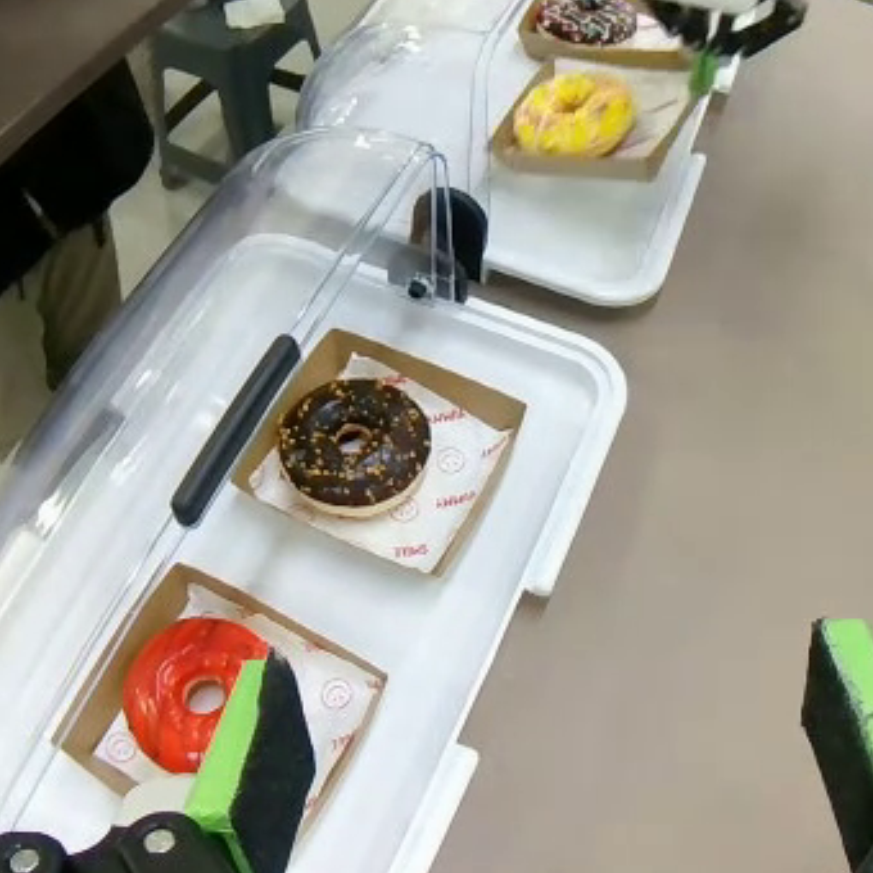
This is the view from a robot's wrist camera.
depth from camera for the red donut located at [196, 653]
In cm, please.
around 48.3 cm
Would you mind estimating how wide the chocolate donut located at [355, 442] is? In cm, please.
around 9.3 cm
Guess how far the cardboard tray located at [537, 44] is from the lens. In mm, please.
around 795 mm
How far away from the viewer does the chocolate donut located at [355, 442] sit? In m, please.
around 0.565 m
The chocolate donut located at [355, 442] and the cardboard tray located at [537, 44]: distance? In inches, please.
around 17.0 in
